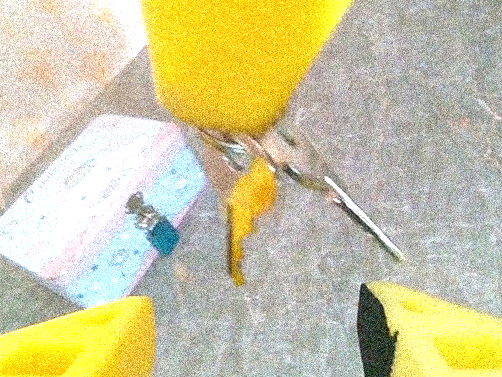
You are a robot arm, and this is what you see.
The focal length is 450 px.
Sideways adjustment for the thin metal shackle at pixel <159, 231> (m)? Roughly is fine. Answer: left 0.09 m
